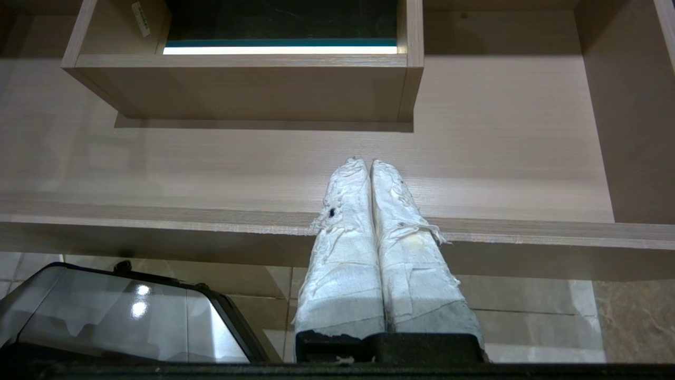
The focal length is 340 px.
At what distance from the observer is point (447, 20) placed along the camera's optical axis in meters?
0.526

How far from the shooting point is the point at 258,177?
0.466m

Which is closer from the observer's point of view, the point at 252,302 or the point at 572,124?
the point at 572,124

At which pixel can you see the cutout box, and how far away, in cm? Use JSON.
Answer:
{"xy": [247, 90], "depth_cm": 42.2}

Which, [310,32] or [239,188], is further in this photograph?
[310,32]

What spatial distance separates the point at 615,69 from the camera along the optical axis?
0.425 meters

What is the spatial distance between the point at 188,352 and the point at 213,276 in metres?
0.272

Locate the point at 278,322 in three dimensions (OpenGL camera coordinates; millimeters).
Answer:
(-111, -243, -640)

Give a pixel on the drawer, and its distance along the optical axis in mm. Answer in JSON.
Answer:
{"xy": [211, 174], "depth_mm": 471}

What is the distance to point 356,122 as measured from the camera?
0.481m

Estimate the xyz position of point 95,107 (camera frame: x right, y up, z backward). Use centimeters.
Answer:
(-36.7, 12.8, -51.6)

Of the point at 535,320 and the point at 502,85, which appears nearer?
the point at 502,85

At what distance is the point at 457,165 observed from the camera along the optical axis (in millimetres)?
453

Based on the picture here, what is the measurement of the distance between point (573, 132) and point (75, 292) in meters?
0.692

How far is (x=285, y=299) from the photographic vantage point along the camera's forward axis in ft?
2.140

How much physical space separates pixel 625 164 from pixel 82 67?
645mm

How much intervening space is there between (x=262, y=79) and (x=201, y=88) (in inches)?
3.32

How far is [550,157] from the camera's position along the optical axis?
44.7 cm

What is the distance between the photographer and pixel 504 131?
0.463m
